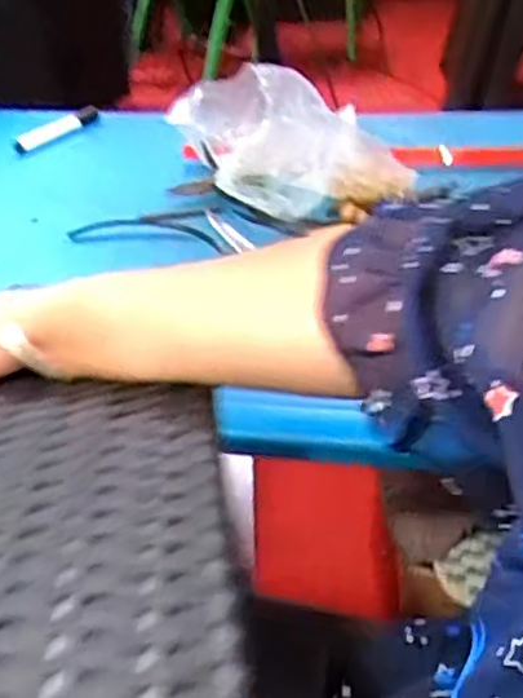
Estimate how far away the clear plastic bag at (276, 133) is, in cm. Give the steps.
Edges: (168, 112), (415, 181)
Physical span ≈ 29.1 cm
Span in pixels = sqrt((415 - 168)^2 + (181 - 112)^2) = 256 px
Focal length ≈ 790 px
Distance from the camera = focal length * physical span / span in pixels = 790 * 29.1 / 256 = 89.8 cm
